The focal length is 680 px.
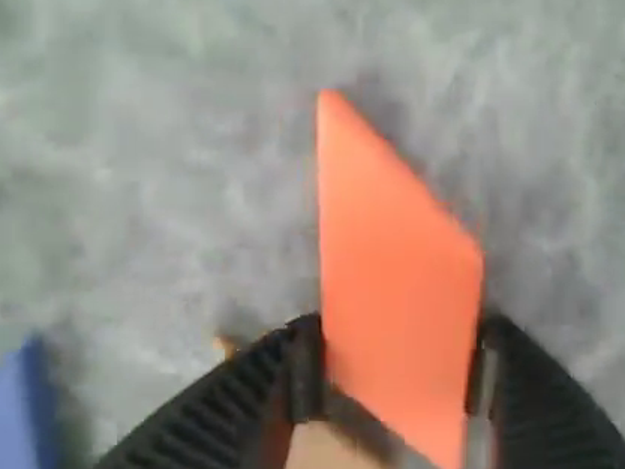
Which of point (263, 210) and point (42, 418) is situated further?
point (42, 418)

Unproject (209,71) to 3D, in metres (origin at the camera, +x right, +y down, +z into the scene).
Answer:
(-0.015, -0.024, 0.099)

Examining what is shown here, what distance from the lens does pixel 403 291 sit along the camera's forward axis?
0.11 m

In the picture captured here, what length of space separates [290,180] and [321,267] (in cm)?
1.5

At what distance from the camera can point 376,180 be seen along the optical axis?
10.1 centimetres

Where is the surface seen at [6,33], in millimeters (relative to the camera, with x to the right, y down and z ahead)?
(-43, -29, 99)

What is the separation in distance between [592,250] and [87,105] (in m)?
0.08

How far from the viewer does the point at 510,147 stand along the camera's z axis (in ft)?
0.33

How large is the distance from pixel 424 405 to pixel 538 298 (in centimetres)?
2.6

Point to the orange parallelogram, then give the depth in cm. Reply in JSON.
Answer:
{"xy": [387, 246], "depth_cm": 10.4}

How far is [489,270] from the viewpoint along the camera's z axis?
0.362 ft

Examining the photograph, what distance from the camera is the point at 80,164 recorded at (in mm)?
108

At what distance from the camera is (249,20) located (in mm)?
96

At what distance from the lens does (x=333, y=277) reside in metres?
0.11

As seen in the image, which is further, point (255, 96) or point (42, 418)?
point (42, 418)

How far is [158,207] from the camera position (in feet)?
0.36

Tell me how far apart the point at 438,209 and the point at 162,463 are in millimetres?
52

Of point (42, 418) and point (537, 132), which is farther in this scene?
point (42, 418)
